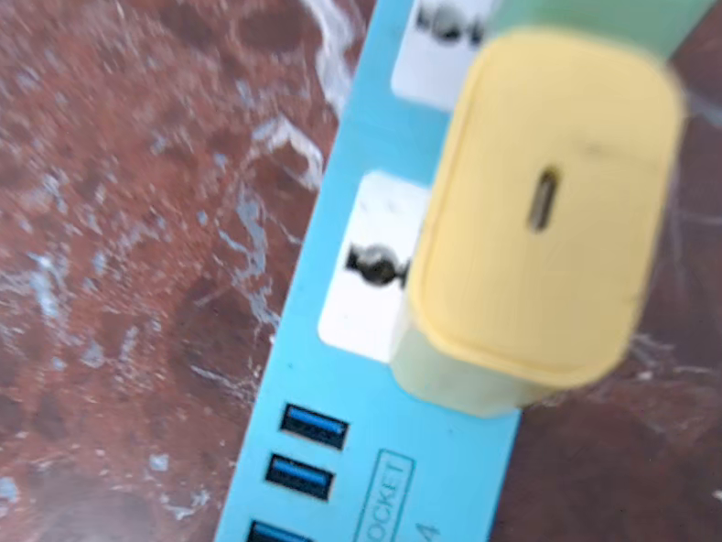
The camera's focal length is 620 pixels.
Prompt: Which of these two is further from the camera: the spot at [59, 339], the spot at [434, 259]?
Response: spot at [59, 339]

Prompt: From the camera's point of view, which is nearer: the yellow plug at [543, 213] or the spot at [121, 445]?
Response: yellow plug at [543, 213]

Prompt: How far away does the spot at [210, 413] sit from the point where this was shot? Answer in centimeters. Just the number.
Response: 14.3

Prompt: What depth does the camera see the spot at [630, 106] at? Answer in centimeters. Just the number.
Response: 8.8

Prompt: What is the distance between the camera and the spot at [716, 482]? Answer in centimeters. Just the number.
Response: 14.9

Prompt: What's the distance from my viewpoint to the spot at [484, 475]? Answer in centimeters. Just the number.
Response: 11.5

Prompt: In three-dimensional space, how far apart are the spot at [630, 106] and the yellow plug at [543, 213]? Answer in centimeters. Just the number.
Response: 1.7

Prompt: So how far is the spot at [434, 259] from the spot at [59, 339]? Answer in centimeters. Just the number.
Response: 10.7

